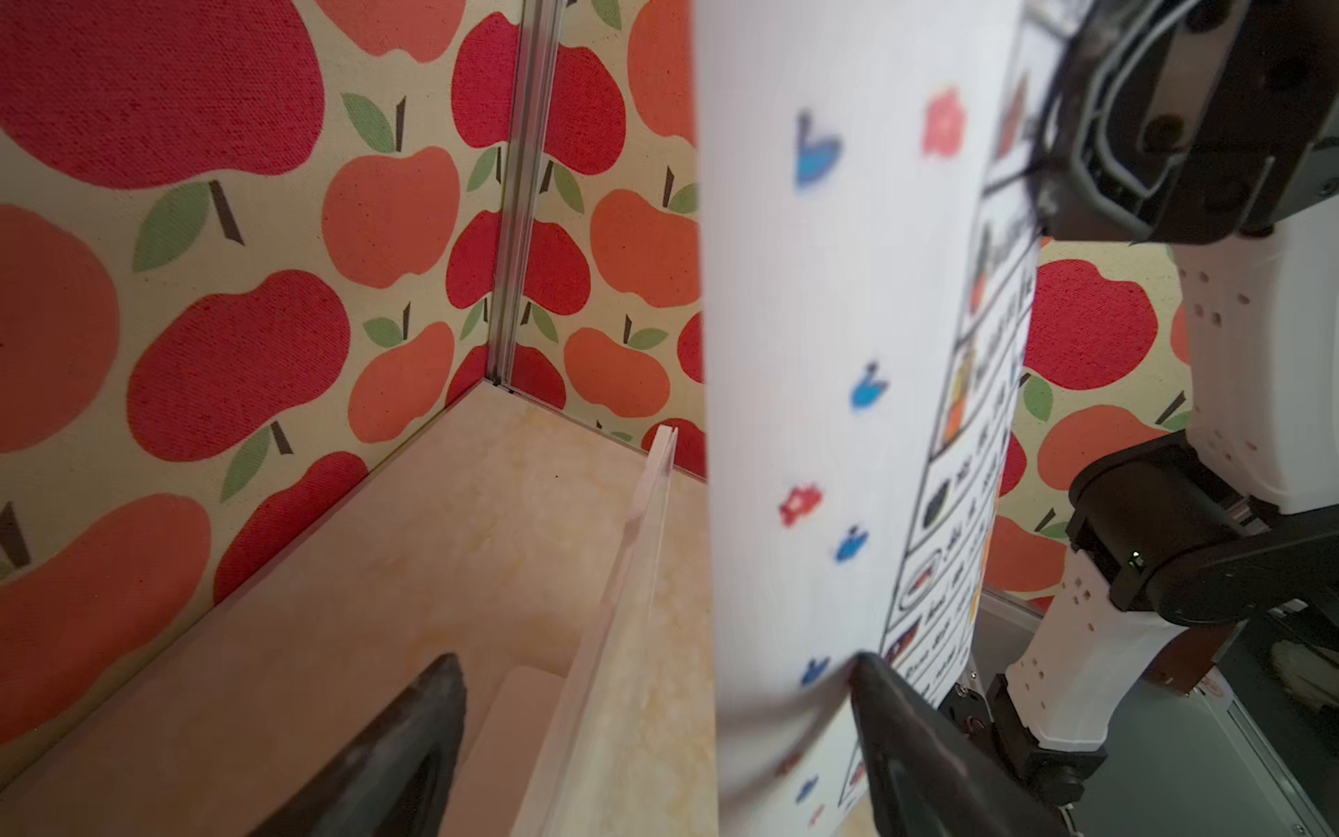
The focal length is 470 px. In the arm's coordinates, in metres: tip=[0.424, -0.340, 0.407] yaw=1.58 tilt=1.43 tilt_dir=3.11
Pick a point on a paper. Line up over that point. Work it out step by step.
Paper: at (872, 106)
Where the gripper would land: (661, 675)
Gap right in the picture ≈ -0.007 m, ignoring height (the point only appears right of the landing spot because of the viewpoint)
Gap up in the picture ≈ 0.002 m
Picture right, in the arm's axes = (cos(yaw), sin(yaw)) = (cos(1.58), sin(1.58)) = (-0.009, 1.000)
Picture up, in the arm's axes = (-sin(yaw), cos(yaw)) = (-1.000, -0.009)
Move = gap right × picture right + gap up × picture up = -0.007 × (-0.009, 1.000) + 0.002 × (-1.000, -0.009) = (-0.002, -0.007) m
Goal = tip + move = (0.424, -0.340) + (-0.002, -0.007) = (0.422, -0.347) m
Distance to move = √((-0.002)² + (-0.007)²) = 0.007 m
Already lined up (within 0.02 m)? 0.007 < 0.02, so yes
